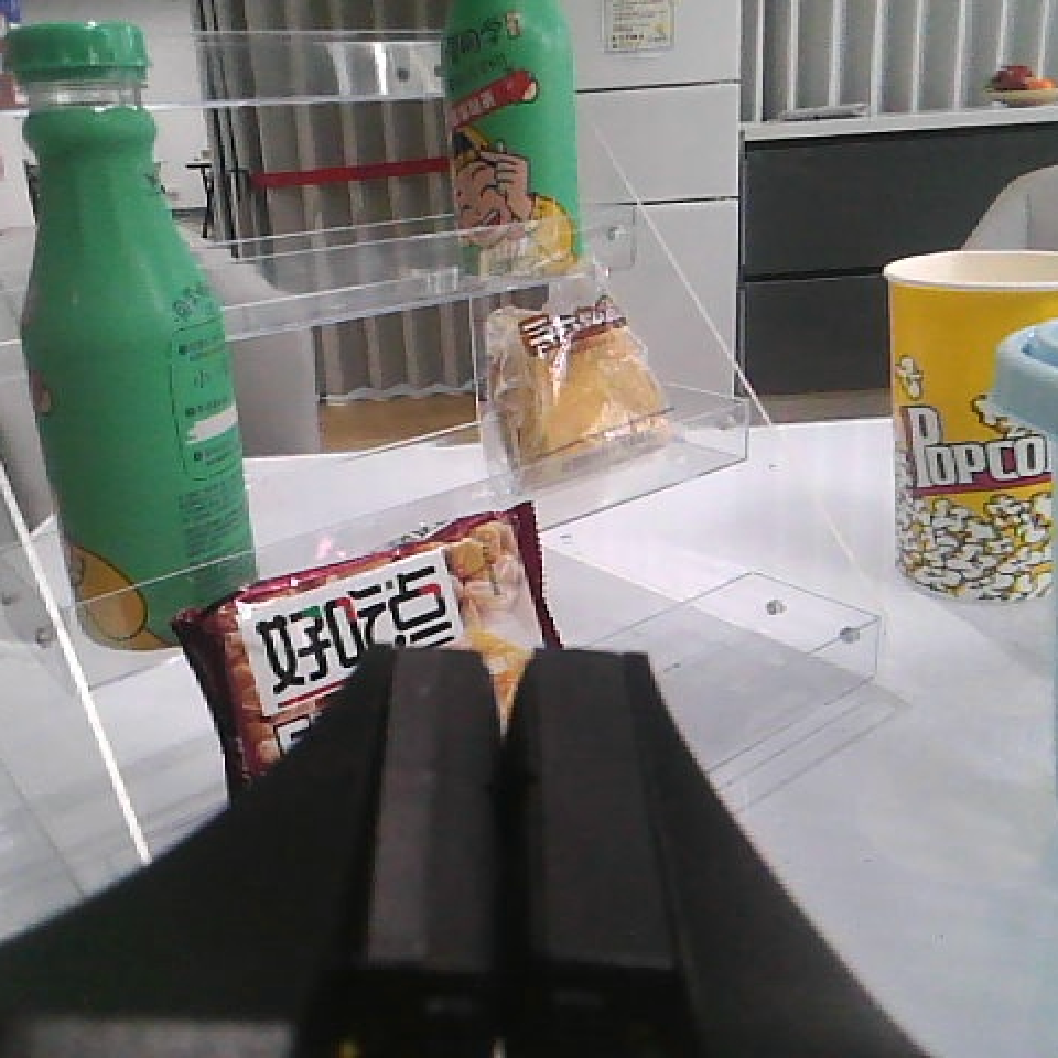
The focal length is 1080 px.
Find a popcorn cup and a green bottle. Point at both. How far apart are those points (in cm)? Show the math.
Popcorn cup: at (975, 527), depth ≈ 58.1 cm
Green bottle: at (122, 318), depth ≈ 34.7 cm
Gap across the image ≈ 38.1 cm
Depth gap = 58.1 - 34.7 = 23.4 cm
Distance = √(gap across the image² + depth gap²) = √(38.1² + 23.4²) = 44.7 cm
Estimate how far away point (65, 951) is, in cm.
6.5
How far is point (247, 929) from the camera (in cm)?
6.9
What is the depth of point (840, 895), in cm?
38.5
